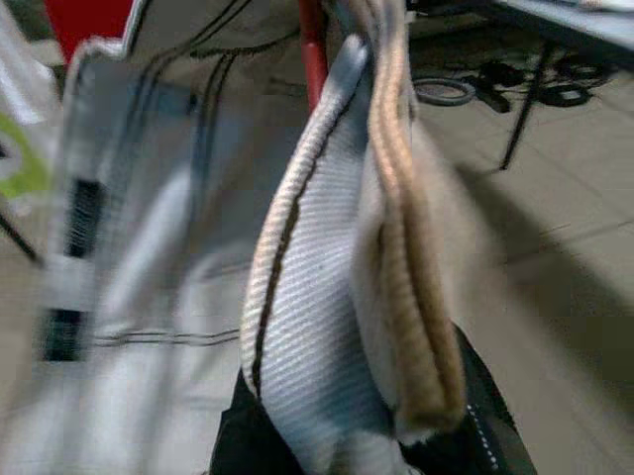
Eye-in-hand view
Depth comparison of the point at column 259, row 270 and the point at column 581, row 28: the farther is the point at column 581, row 28.
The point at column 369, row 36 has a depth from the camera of 6.5 centimeters.
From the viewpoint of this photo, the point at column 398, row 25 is 6.3 centimeters away.
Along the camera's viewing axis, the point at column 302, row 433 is 5.7 centimeters out.
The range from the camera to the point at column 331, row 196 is 6.2 centimeters.
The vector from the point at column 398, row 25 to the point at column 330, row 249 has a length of 3.7 centimeters.
